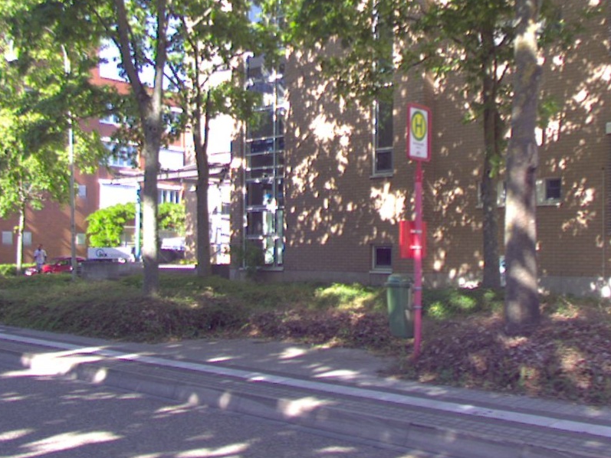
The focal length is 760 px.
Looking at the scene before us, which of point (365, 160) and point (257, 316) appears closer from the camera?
point (257, 316)

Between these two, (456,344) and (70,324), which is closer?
(456,344)

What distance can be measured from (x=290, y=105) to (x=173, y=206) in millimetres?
42236

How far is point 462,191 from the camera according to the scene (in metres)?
20.0

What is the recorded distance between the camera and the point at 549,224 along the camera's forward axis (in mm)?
18470

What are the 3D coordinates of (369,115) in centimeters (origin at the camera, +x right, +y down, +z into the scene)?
(179, -308, 2141)

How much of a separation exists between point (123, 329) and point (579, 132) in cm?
1170

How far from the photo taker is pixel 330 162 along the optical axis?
22.3 meters

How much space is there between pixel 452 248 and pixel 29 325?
11145mm

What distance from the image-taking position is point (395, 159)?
20.8 metres

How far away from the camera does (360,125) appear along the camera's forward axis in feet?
70.8

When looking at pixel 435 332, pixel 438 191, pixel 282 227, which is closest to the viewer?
pixel 435 332

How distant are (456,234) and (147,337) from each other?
1079 cm

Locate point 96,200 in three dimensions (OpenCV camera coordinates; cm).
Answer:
(-1665, -219, 6051)

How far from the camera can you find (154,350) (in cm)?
1016

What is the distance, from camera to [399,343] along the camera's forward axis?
10.3 meters

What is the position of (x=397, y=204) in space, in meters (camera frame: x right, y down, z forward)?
(2.47, -0.65, 20.70)

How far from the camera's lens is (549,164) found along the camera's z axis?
18.5 meters

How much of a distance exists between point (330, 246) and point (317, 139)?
3.11 meters

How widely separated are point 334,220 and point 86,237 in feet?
137

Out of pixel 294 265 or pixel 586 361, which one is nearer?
pixel 586 361

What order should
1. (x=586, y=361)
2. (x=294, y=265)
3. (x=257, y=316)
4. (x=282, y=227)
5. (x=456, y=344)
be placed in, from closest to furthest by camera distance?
1. (x=586, y=361)
2. (x=456, y=344)
3. (x=257, y=316)
4. (x=294, y=265)
5. (x=282, y=227)

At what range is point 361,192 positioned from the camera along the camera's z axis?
21.5m
